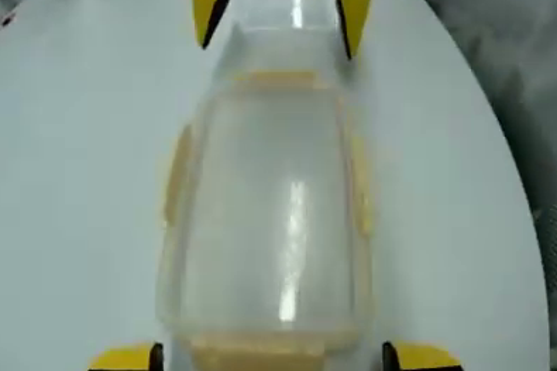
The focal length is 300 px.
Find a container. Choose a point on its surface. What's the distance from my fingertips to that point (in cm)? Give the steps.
Where the fingertips would meet: pixel (269, 320), depth: about 12.4 cm
Container: pixel (265, 264), depth: about 15.6 cm
Ahead = object depth - fingertip depth = 15.6 - 12.4 = 3.2 cm
Right of the fingertips: about -0.3 cm
Down from the fingertips: about -1.9 cm
Distance = sqrt(ahead^2 + right^2 + down^2) = sqrt(3.2^2 + (-0.3)^2 + (-1.9)^2) = 3.7 cm
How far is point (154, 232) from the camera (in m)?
0.169
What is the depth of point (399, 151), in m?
0.184
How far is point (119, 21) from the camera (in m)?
0.304
